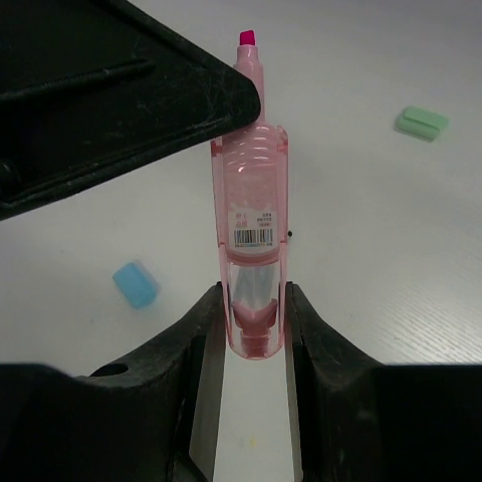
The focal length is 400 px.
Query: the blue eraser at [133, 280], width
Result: 2.8 centimetres
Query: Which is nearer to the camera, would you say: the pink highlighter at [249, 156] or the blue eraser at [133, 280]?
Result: the pink highlighter
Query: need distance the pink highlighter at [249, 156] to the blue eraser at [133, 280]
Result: 25.7 centimetres
